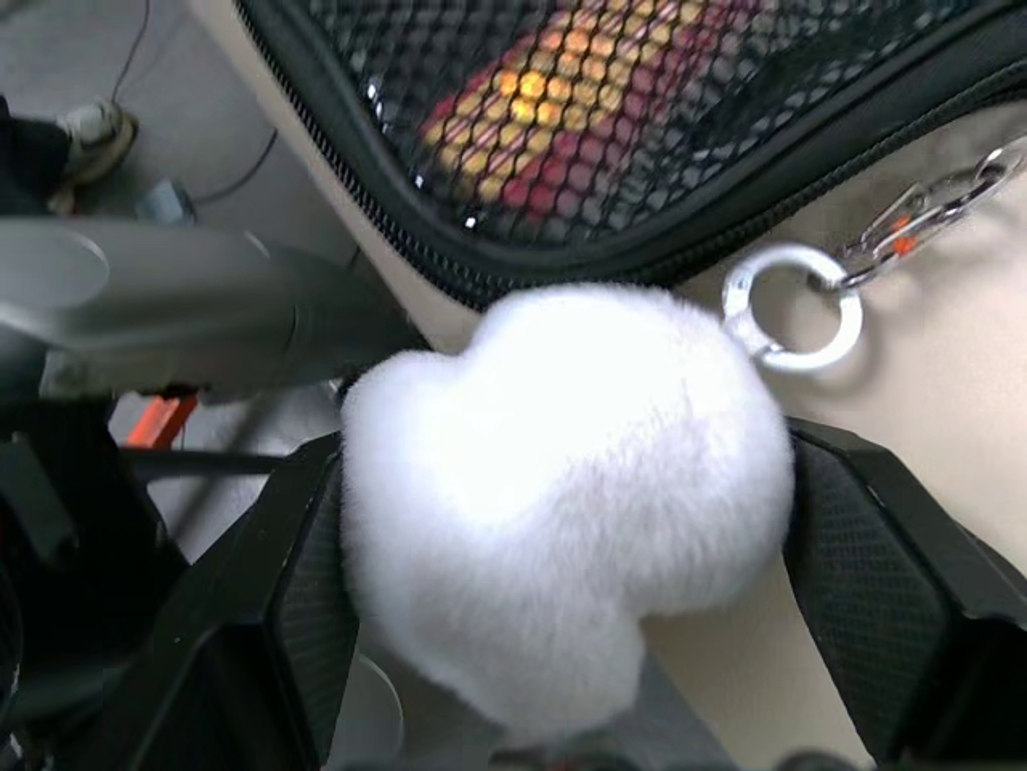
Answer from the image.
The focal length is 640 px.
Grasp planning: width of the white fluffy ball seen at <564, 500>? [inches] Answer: To grasp the white fluffy ball seen at <564, 500>, the gripper must open about 2.4 inches.
